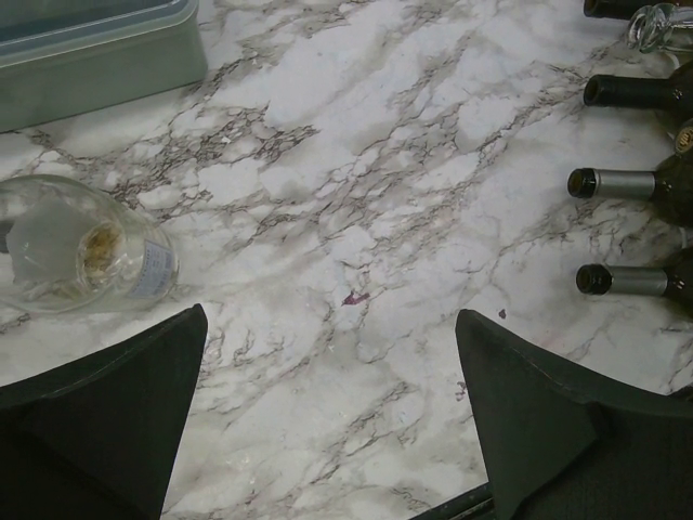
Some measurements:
Please say distance from gripper finger tip until the wine bottle seen at (665, 186). I need it in centimetres. Leave out the unit.
Answer: 38.9
Measure the gap from the fingertips to the bare marble. I need it in centimetres. Leave out the unit.
Answer: 28.7
i need the depth for the translucent grey-green toolbox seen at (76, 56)
I need it in centimetres. Leave out the unit.
Answer: 31.2
How far is the black cap seen at (592, 278) displaced sideways from the gripper fingers? I need it in centimetres.
Answer: right: 22.4
